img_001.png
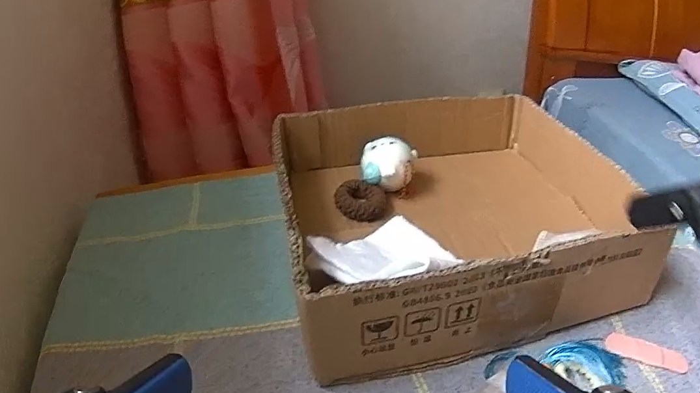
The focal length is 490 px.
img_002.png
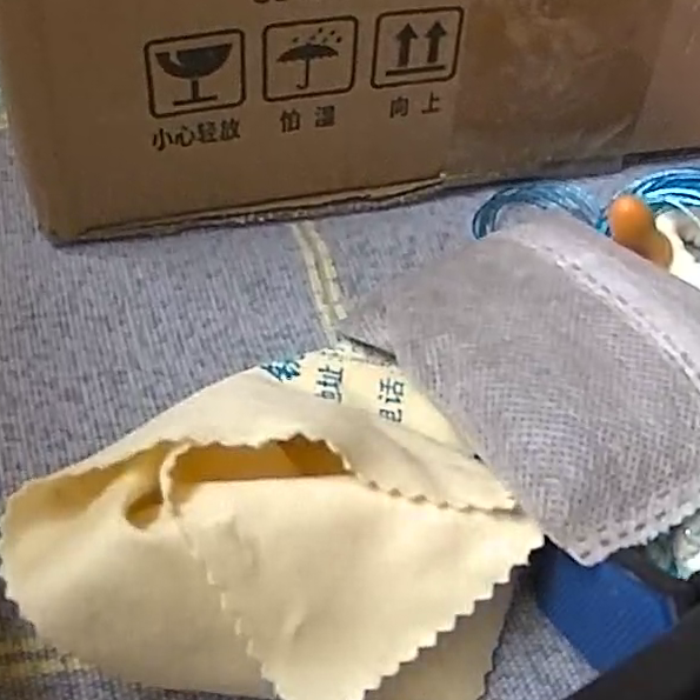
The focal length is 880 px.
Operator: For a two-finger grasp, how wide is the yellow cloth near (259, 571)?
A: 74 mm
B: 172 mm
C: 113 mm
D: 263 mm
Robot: A
